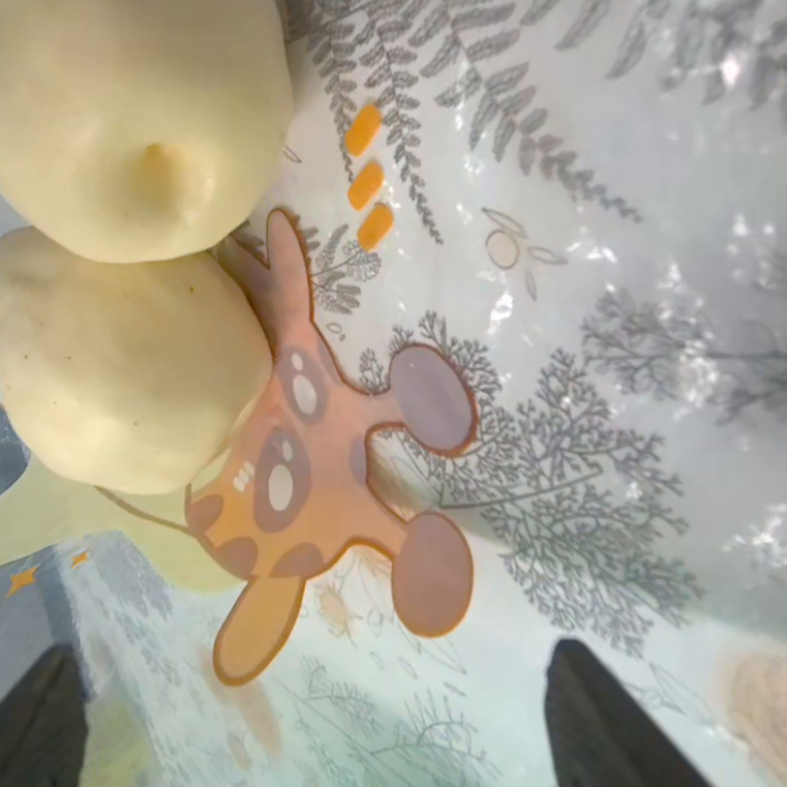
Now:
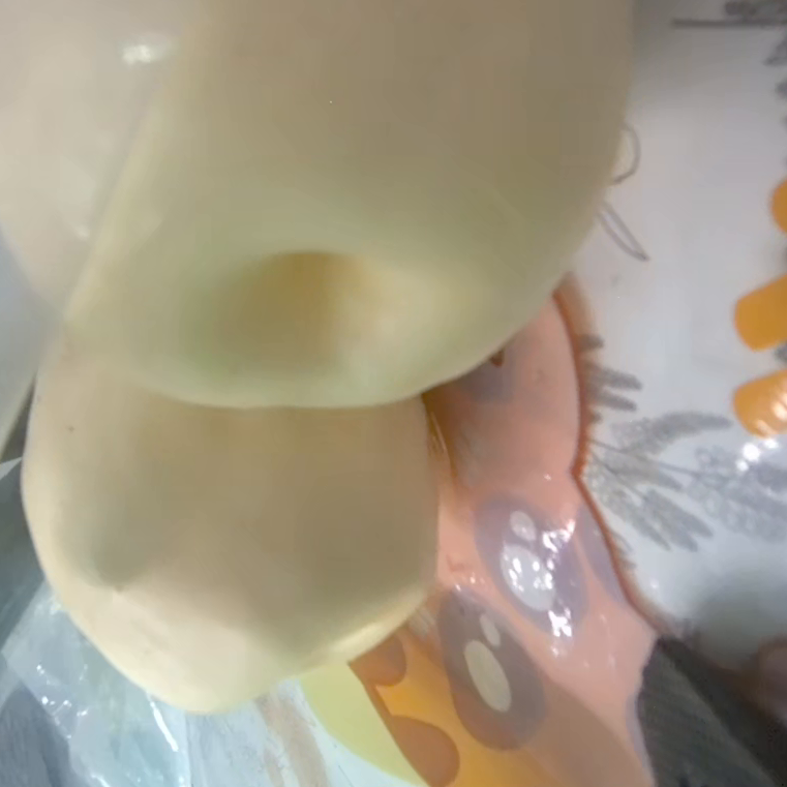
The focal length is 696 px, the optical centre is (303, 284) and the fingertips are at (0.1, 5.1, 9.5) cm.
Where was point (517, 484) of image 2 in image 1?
[291, 335]
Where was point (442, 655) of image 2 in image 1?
[252, 491]
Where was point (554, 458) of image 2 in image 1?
[302, 306]
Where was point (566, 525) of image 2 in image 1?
[312, 351]
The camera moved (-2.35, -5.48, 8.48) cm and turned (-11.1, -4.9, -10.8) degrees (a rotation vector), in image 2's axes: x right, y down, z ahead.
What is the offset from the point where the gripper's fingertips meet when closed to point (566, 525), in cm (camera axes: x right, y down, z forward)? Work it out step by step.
In image 1: (312, 351)
Lens distortion: small
Corrected for the turn = (312, 351) rotated by (11.1, 4.9, 10.8) degrees = (372, 223)
Disparity in y = 223 - 525 = -302 px
Pixels from centre = 223 - 284 = -61 px
Depth = (focal length * move down - pixels from centre * move ahead) / disparity = (696 * (-5.48) - (-61) * 8.48) / (-302) = (-3814.08 - (-517.28)) / (-302) = -3296.8 / (-302) = 10.9 cm
Right of the camera ≈ 4.1 cm
Down from the camera ≈ 3.5 cm
From the fingertips = (right, down, depth) - fingertips = (4.1, 3.5, 10.9) - (0.1, 5.1, 9.5) = (4.0, -1.6, 1.4) cm
Between the fingers? no
